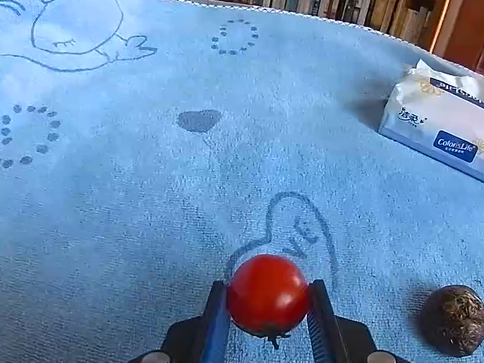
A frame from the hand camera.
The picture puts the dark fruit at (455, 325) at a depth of 15 cm.
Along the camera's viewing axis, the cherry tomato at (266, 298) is 11 cm out.
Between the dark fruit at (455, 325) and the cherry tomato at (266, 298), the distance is 11 cm.
